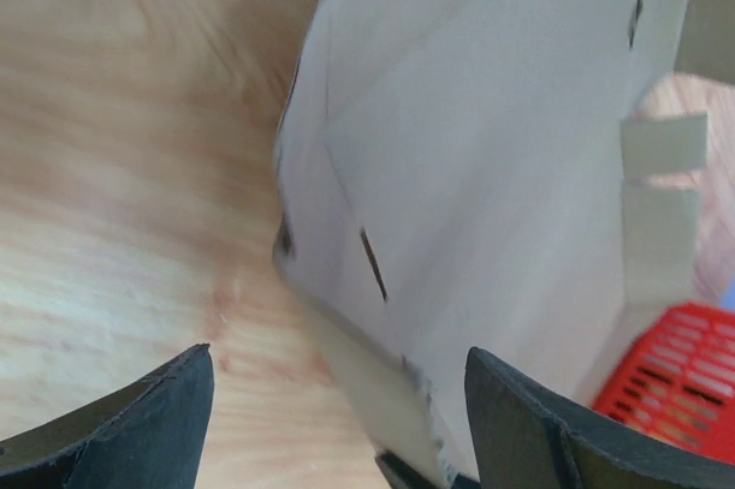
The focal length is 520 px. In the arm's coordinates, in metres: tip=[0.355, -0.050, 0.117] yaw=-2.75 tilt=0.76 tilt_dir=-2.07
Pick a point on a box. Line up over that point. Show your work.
Box: pixel (484, 233)
Spot straight below the gripper: (188, 245)
Gap right in the image ~ 0.201 m
Gap up in the image ~ -0.032 m, ignoring height (the point only appears above the landing spot because of the viewpoint)
Image right, in the arm's axes = (cos(yaw), sin(yaw)) = (cos(-2.75), sin(-2.75)) = (-0.924, -0.382)
Image up, in the arm's axes = (-sin(yaw), cos(yaw)) = (0.382, -0.924)
Move = gap right * image right + gap up * image up = 0.201 * (-0.924, -0.382) + (-0.032) * (0.382, -0.924) = (-0.198, -0.047) m
New position = tip + move = (0.355, -0.050) + (-0.198, -0.047) = (0.157, -0.097) m
Length of the move = sqrt((-0.198)**2 + (-0.047)**2) = 0.204 m
Lined up to begin with (within 0.02 m)? 0.204 >= 0.02, so no
